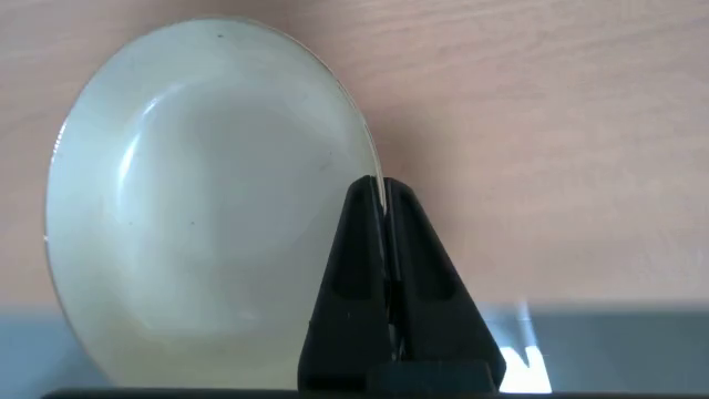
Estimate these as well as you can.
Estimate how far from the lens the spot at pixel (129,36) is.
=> Approx. 8.2 inches
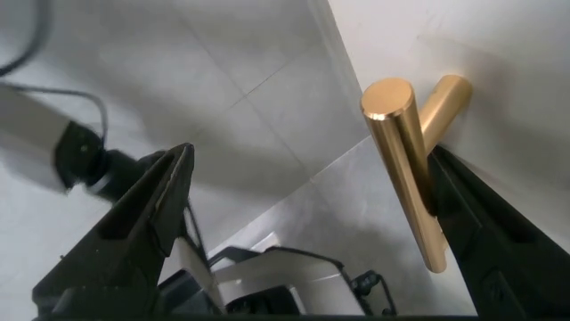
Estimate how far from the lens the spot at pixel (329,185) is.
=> Approx. 39.3 inches
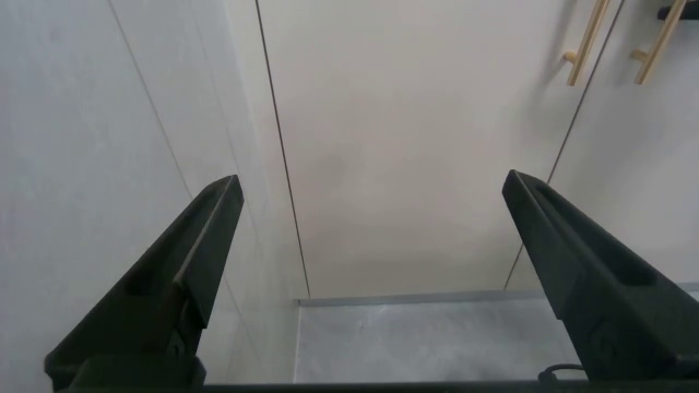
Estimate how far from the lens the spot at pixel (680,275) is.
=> Approx. 30.0 inches
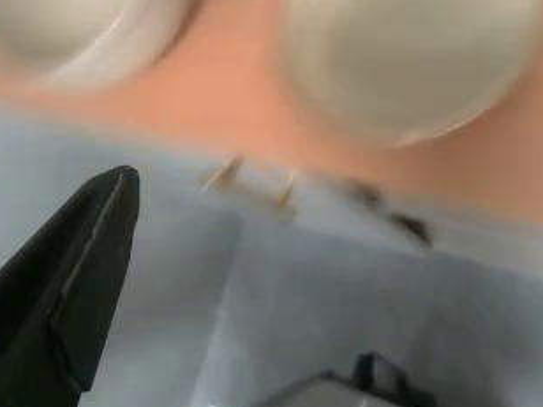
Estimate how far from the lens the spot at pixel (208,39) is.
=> Approx. 15.4 inches
